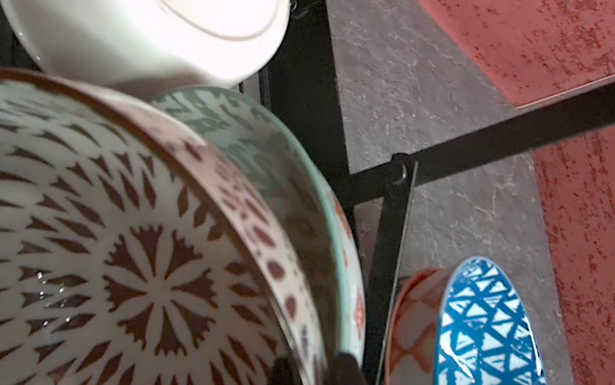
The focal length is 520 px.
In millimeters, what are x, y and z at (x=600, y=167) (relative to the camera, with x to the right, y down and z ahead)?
(383, -35, 688)

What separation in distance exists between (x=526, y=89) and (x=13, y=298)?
702mm

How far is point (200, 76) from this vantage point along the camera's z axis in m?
0.17

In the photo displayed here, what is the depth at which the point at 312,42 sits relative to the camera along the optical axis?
0.821ft

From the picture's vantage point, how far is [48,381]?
0.14 metres

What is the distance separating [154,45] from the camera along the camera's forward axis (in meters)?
0.16

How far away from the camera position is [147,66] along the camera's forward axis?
165mm

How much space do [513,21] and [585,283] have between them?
1.021 feet

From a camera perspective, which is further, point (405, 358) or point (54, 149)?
point (405, 358)

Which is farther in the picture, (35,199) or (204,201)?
(35,199)

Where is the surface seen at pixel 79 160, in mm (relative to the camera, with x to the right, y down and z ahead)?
(-54, -8, 125)

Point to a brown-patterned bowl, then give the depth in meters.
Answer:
(55, 324), 0.145 meters

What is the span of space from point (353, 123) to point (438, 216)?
119mm

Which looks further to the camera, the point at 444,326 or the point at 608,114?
the point at 444,326

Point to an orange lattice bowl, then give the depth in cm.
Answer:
(412,365), 21.2 cm

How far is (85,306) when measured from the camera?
145mm

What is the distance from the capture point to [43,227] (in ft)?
0.45

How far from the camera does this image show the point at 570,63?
658 millimetres

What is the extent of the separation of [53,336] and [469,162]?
0.14 metres

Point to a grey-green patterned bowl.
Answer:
(255, 134)
